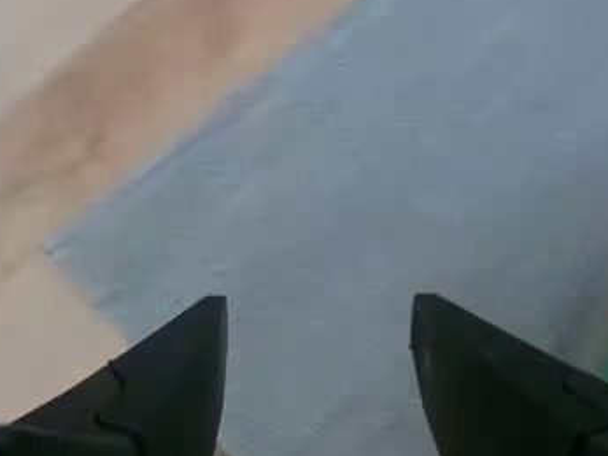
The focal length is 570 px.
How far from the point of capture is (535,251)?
16.9 cm

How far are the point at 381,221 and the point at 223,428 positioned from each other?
0.240 feet

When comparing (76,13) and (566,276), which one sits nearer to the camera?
(566,276)

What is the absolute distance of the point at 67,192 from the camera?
168mm

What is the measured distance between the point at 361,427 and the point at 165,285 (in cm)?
6.6

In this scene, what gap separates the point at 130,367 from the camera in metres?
0.074

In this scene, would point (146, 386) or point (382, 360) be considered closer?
point (146, 386)

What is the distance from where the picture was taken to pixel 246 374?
6.06 inches

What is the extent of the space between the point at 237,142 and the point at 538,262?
0.096m

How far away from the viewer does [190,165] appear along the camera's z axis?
17.2 centimetres

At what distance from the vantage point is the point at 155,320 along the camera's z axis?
15.7 cm

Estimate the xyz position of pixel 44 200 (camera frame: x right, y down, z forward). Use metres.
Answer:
(-0.078, -0.008, 0.167)

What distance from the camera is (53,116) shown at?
0.575 ft

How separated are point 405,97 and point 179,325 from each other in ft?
0.397

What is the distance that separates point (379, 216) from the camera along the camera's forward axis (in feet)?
0.557

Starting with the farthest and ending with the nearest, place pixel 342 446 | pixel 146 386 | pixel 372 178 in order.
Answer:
pixel 372 178
pixel 342 446
pixel 146 386

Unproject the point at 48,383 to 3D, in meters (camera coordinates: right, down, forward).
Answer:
(-0.070, 0.042, 0.150)

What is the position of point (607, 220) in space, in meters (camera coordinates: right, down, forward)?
(0.090, -0.002, 0.173)

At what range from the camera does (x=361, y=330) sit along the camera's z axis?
159 mm

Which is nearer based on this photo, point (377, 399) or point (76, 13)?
point (377, 399)

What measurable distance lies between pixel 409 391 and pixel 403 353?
1.0 centimetres

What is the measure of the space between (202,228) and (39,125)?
0.063m

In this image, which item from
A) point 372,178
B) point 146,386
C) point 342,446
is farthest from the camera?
point 372,178
